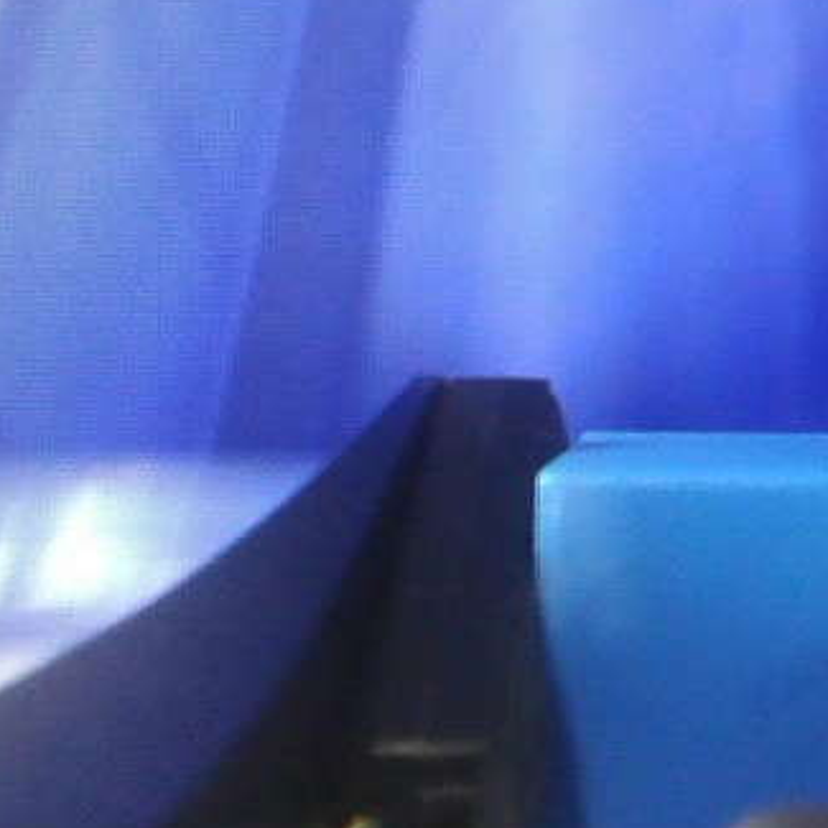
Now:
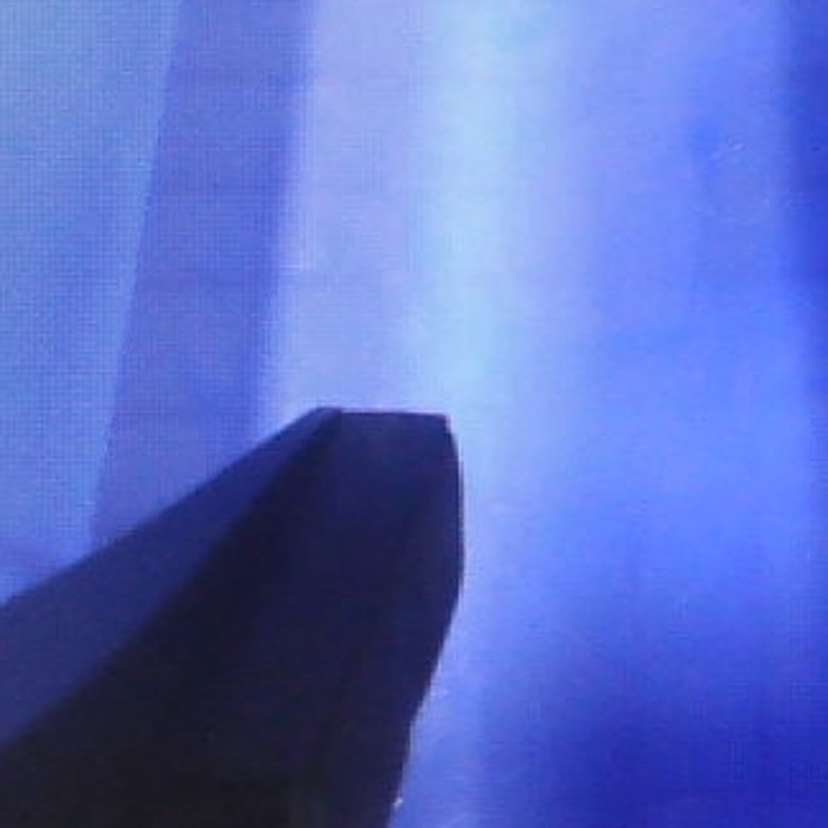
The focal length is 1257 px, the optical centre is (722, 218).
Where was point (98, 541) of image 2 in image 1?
[263, 266]
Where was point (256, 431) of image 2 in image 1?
[384, 202]
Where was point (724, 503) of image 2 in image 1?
[740, 276]
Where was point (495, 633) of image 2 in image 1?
[566, 347]
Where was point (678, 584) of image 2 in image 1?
[705, 326]
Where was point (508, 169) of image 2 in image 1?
[576, 45]
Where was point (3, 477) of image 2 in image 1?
[223, 172]
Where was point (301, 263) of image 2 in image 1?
[419, 94]
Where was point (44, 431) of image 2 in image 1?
[242, 161]
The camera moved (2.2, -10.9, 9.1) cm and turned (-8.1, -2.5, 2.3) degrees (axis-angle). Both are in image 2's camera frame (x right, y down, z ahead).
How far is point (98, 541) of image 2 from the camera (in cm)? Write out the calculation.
Same point in image 1: (263, 266)
Lens distortion: small
With the camera's turn undone = (263, 266) rotated by (8.1, 2.5, -2.3) degrees = (321, 106)
Shift in y = 106 - 541 = -435 px
Pixels from centre = 106 - 218 = -112 px
Depth = (focal length * move down - pixels from centre * move ahead) / shift = (1257 * (-10.9) - (-112) * 9.1) / (-435) = (-13701.3 - (-1019.2)) / (-435) = -12682.1 / (-435) = 29.2 cm
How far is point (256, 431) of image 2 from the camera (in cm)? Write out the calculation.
Same point in image 1: (384, 202)
Lens distortion: small
With the camera's turn undone = (384, 202) rotated by (8.1, 2.5, -2.3) degrees = (435, 36)
Shift in y = 36 - 431 = -395 px
Pixels from centre = 36 - 218 = -182 px
Depth = (focal length * move down - pixels from centre * move ahead) / shift = (1257 * (-10.9) - (-182) * 9.1) / (-395) = (-13701.3 - (-1656.2)) / (-395) = -12045.1 / (-395) = 30.5 cm
